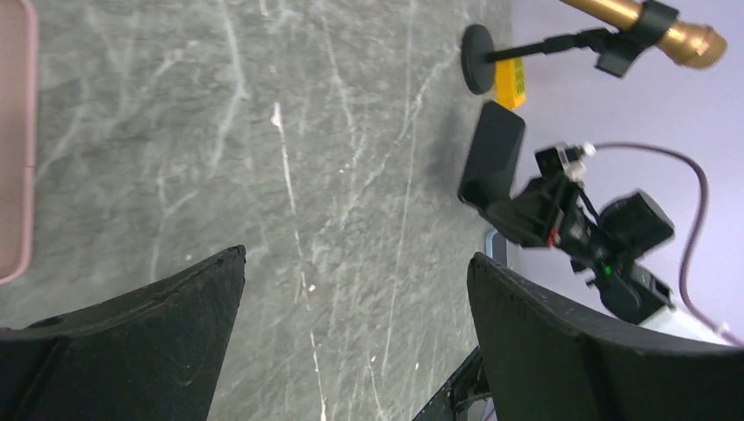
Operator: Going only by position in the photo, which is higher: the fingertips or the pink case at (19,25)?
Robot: the pink case at (19,25)
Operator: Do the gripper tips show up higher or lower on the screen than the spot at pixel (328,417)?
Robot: higher
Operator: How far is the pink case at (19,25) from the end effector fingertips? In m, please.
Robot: 0.220 meters
